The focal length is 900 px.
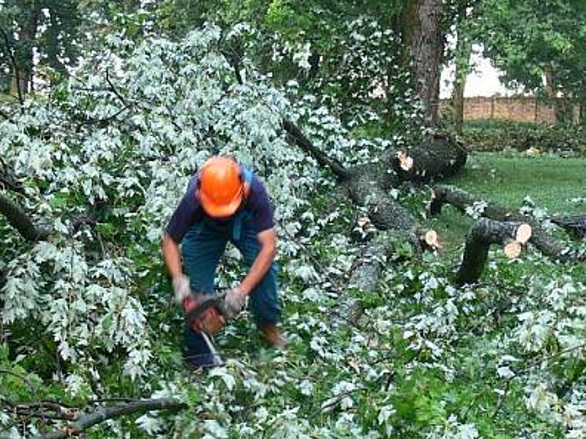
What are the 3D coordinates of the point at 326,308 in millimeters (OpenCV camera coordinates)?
(217, 578, 5788)

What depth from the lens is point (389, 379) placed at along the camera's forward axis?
15.4 ft

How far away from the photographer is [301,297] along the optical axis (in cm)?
585

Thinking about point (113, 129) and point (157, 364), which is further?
point (113, 129)

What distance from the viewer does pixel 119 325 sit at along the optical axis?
4.22 meters

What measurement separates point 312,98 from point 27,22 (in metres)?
12.6

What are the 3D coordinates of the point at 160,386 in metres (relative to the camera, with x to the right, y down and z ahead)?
(-0.64, 0.81, 4.34)

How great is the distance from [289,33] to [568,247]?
5.68 m

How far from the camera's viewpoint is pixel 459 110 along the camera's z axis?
27440 millimetres

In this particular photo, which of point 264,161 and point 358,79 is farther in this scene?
point 358,79

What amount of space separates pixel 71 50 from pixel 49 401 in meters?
16.8

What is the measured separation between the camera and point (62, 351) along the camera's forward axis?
407 cm

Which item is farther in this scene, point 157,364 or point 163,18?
point 163,18

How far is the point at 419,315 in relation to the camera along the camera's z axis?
235 inches

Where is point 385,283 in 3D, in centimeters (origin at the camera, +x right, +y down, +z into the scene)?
(69, 48, 668)

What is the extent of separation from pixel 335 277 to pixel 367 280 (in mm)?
243

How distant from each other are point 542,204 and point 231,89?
5.27 m

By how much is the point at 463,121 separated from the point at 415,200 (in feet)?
70.3

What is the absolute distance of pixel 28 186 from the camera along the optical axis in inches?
183

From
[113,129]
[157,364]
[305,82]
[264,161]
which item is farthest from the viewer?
[305,82]

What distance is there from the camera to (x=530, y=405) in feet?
14.0

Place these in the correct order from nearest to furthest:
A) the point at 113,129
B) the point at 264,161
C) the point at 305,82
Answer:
the point at 113,129
the point at 264,161
the point at 305,82

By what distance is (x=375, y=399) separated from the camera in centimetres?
430
